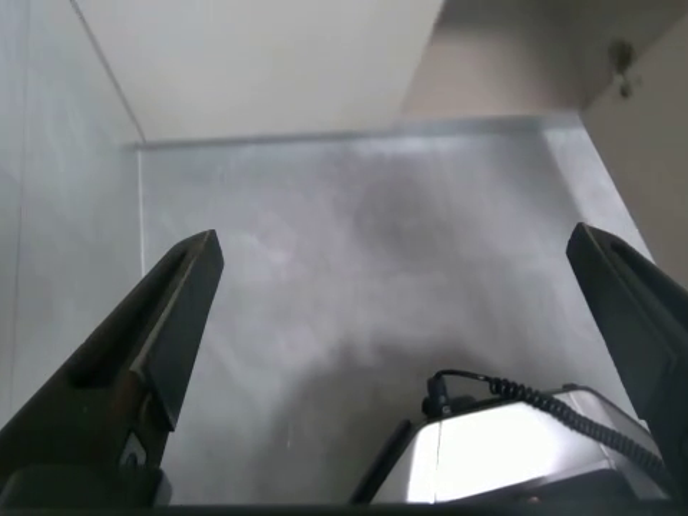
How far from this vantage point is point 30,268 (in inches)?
16.21

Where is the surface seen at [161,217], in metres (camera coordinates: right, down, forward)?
(-0.296, -0.067, 0.774)

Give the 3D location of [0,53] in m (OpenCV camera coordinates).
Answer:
(-0.279, -0.166, 0.392)

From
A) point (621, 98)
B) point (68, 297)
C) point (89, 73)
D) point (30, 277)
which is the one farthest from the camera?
point (621, 98)

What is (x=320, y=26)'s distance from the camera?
1.803ft

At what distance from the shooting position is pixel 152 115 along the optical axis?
25.38 inches

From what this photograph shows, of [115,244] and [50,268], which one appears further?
[115,244]

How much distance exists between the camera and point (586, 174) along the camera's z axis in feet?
3.18

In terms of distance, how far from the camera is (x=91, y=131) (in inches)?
22.77

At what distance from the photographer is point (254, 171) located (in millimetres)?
834

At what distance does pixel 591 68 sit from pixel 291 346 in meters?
0.70

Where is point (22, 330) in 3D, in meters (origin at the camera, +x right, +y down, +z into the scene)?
(-0.261, 0.059, 0.388)

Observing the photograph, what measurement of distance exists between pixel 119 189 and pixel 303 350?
14.27 inches

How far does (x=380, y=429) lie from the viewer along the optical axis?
74.5 cm

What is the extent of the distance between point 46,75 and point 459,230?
66.7cm

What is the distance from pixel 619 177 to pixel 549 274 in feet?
0.69

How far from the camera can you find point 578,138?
3.237 ft

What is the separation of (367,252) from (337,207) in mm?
100

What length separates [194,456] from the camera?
69.7 cm

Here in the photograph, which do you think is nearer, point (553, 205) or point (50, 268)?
point (50, 268)

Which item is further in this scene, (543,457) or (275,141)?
(275,141)

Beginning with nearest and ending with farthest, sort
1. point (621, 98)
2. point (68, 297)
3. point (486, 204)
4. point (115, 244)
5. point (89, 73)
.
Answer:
point (68, 297), point (89, 73), point (115, 244), point (621, 98), point (486, 204)

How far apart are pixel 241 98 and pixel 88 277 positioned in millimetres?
304
